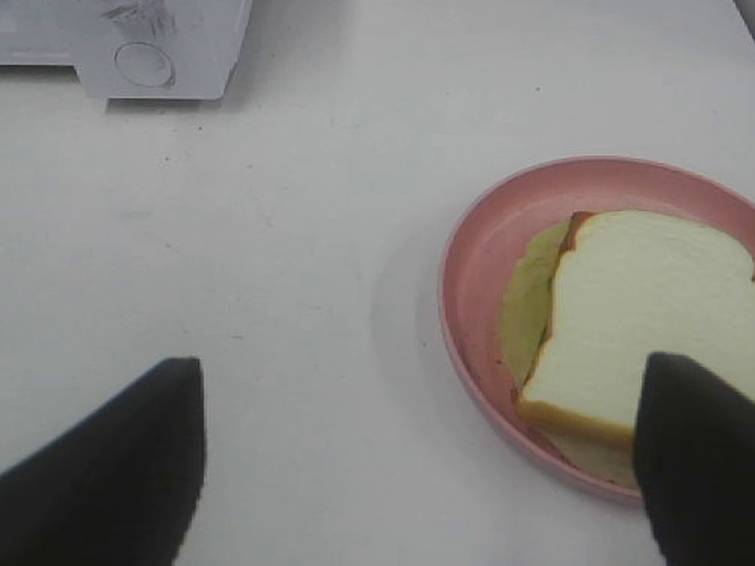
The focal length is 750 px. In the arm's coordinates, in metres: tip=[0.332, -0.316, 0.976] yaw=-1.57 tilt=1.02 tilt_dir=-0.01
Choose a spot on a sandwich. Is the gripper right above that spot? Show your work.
Sandwich: pixel (647, 325)
Where the gripper would land: below the image
Gap right in the image ~ 0.118 m
Gap up in the image ~ 0.128 m
Image right, in the arm's axes = (cos(yaw), sin(yaw)) = (cos(-1.57), sin(-1.57)) = (0.001, -1.000)
Image up, in the arm's axes = (-sin(yaw), cos(yaw)) = (1.000, 0.001)
Move = gap right * image right + gap up * image up = 0.118 * (0.001, -1.000) + 0.128 * (1.000, 0.001) = (0.128, -0.118) m
Target = tip + move = (0.332, -0.316) + (0.128, -0.118) = (0.460, -0.434) m
Distance to move = sqrt(0.128**2 + (-0.118)**2) = 0.174 m
Lined up (within 0.02 m)? 0.174 >= 0.02, so no
